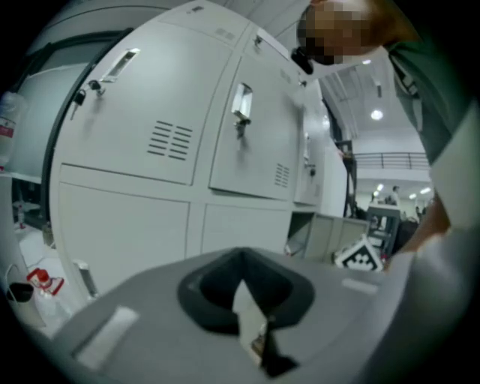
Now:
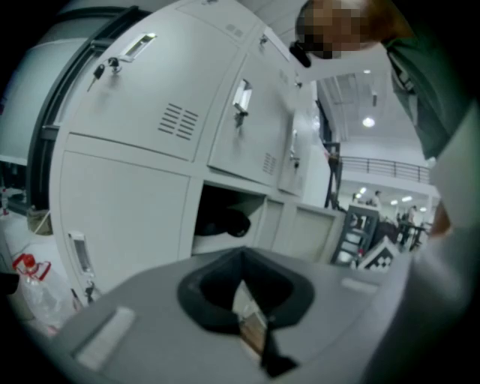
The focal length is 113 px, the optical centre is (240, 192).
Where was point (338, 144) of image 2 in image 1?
[350, 142]
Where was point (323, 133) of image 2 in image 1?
[333, 133]
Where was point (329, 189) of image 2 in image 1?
[347, 191]
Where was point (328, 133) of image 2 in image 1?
[338, 132]
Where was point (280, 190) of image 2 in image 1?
[296, 204]
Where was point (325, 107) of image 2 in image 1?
[331, 105]
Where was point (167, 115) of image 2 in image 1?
[156, 134]
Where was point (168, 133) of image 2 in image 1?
[159, 155]
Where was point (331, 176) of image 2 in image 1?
[348, 177]
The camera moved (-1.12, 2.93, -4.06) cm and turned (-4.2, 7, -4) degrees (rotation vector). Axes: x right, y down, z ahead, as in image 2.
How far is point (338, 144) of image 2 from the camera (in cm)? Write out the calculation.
In image 1: (350, 142)
Lens distortion: too large to triangulate
Depth ≈ 229.4 cm
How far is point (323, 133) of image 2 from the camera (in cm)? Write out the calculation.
In image 1: (333, 133)
Lens distortion: too large to triangulate
Depth ≈ 371.9 cm
